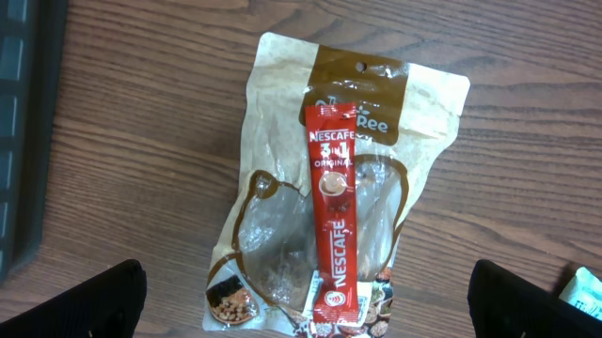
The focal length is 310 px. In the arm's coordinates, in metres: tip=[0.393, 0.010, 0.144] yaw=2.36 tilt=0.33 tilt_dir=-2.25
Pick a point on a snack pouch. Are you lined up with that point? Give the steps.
Snack pouch: at (406, 97)
Going straight down, the gripper lands at: (306, 195)
Gap right in the image ≈ 0.070 m
Gap up in the image ≈ 0.070 m
Image right, in the arm's axes = (cos(yaw), sin(yaw)) = (cos(2.36), sin(2.36)) = (-0.710, 0.704)
Image up, in the arm's axes = (-sin(yaw), cos(yaw)) = (-0.704, -0.710)
Move = gap right × image right + gap up × image up = 0.070 × (-0.710, 0.704) + 0.070 × (-0.704, -0.710) = (-0.099, 0.000) m
Goal = tip + move = (0.393, 0.010) + (-0.099, 0.000) = (0.294, 0.010) m
Length of the move = √((-0.099)² + 0.000²) = 0.099 m
Lined up (within 0.02 m)? 0.099 ≥ 0.02, so no
